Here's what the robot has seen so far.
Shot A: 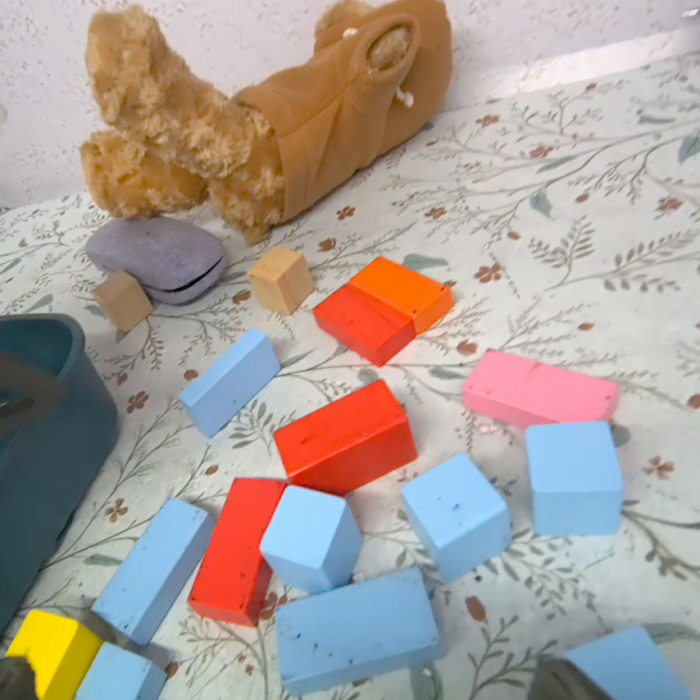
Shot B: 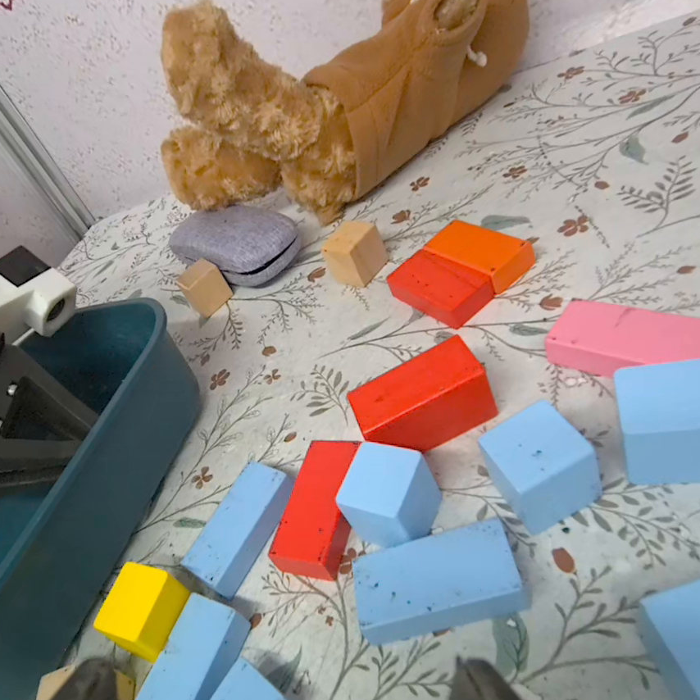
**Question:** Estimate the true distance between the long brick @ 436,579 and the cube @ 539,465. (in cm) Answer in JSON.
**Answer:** {"answer_cm": 5.4}

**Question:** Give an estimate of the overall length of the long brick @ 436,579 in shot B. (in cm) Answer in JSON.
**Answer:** {"answer_cm": 6.0}

